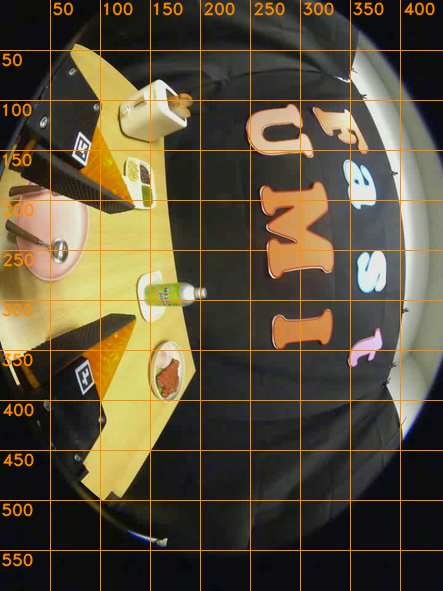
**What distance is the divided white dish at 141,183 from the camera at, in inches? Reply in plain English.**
That's 17.2 inches.

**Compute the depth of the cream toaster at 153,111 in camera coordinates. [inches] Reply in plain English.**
That's 11.8 inches.

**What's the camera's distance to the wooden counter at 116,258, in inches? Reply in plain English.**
I'd say 15.2 inches.

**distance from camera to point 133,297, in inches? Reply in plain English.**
Depth: 17.5 inches.

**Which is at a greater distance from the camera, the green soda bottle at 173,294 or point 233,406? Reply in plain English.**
I'd go with point 233,406.

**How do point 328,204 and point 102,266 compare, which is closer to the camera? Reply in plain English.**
Pretty sure it's point 102,266.

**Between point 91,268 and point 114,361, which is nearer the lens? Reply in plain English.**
Should be point 114,361.

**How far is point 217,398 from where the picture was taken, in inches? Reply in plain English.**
Estimated at 34.0 inches.

